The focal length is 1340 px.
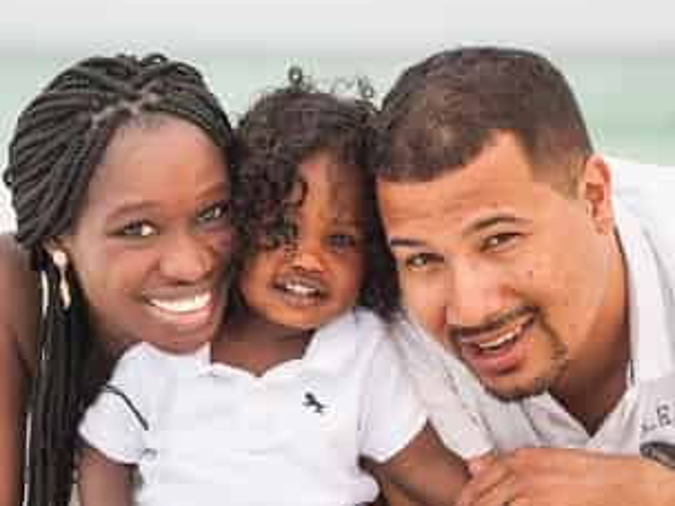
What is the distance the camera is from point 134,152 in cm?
307

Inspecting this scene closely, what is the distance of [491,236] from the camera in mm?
2943

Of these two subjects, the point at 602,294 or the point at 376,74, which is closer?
the point at 602,294

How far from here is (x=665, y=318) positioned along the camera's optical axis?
10.4ft

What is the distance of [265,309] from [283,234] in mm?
221

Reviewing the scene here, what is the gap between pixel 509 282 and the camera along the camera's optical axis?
2.96 meters

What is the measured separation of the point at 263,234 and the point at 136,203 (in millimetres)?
295

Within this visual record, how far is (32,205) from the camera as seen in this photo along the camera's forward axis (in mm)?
3242

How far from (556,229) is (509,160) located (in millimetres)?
193

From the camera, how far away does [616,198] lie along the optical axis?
3501 millimetres

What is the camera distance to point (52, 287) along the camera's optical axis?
3.33 meters

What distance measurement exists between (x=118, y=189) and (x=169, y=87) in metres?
0.32

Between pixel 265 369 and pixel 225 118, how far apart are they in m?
0.62

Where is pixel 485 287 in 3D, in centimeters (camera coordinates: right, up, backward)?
(32, -8, -293)

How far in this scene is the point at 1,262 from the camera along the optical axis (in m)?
3.37

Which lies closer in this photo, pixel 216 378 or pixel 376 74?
pixel 216 378

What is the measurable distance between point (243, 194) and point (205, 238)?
134 millimetres

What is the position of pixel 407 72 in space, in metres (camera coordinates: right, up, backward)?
(0.16, 0.42, -3.13)

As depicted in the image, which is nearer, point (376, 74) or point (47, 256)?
point (47, 256)

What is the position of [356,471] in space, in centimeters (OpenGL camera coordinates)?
(5, -54, -329)

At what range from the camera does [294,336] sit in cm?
333
